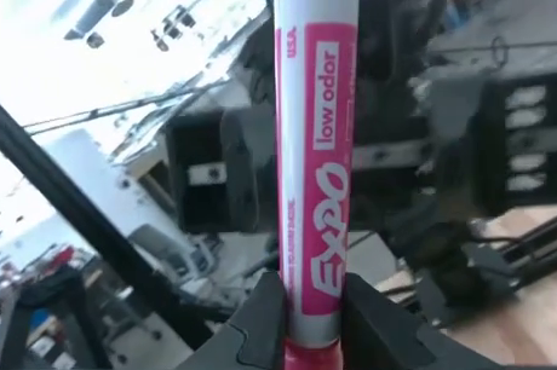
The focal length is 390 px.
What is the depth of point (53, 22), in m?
3.348
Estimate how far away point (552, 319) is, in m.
0.425
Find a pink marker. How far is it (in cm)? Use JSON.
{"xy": [316, 23], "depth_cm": 7.9}
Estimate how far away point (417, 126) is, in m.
0.166
